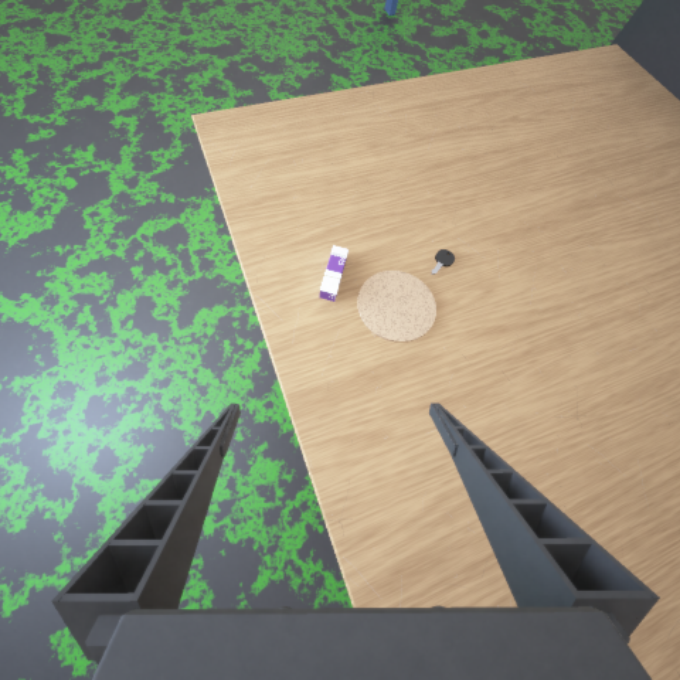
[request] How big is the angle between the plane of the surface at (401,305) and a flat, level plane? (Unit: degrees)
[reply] 0 degrees
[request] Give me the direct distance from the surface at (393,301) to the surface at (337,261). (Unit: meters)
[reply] 0.086 m
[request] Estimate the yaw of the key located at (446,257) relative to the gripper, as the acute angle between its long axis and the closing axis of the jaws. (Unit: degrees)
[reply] 70 degrees
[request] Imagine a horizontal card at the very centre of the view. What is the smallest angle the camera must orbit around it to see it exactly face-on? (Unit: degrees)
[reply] 23 degrees
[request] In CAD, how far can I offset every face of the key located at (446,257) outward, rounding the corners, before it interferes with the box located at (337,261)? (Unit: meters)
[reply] 0.115 m
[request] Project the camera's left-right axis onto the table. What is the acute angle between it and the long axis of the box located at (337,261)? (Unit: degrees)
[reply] 77 degrees
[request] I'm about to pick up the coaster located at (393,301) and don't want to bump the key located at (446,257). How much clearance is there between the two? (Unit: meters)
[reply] 0.021 m
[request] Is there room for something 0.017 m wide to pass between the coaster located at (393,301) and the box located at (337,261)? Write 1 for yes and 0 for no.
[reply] 1
